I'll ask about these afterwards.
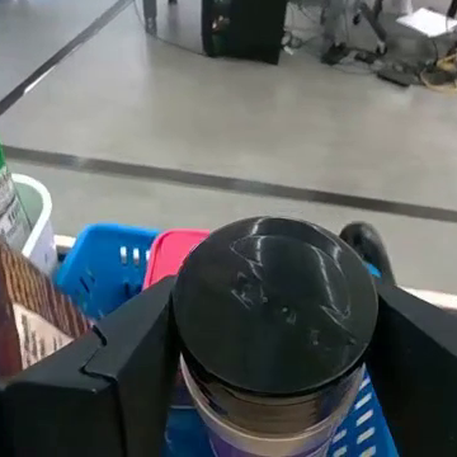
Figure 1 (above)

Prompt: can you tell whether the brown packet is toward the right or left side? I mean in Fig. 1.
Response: Left

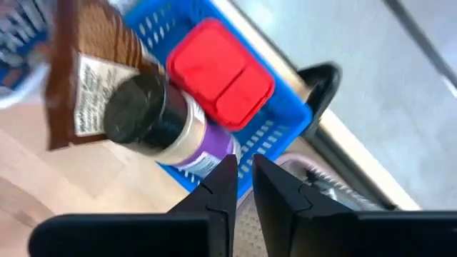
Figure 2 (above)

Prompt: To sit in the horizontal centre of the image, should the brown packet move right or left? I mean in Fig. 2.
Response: Right

